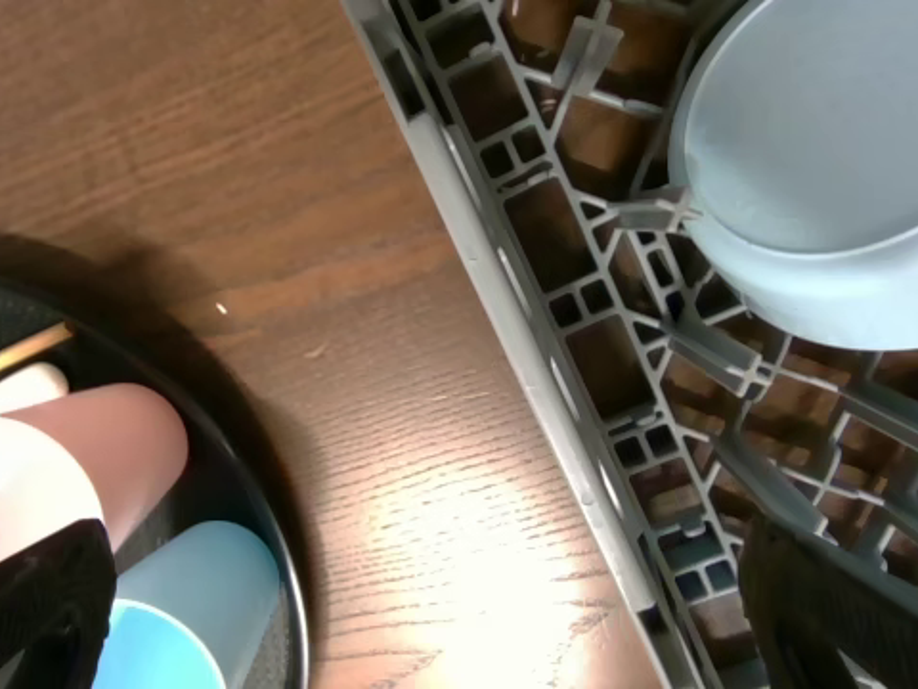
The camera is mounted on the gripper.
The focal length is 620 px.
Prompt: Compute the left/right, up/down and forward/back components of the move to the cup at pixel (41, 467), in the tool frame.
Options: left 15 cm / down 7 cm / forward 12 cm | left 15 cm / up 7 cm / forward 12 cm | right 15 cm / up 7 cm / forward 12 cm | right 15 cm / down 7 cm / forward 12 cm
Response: left 15 cm / down 7 cm / forward 12 cm

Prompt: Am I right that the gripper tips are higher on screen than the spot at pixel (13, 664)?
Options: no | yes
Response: yes

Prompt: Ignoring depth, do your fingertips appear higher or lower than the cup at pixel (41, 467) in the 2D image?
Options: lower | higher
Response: lower

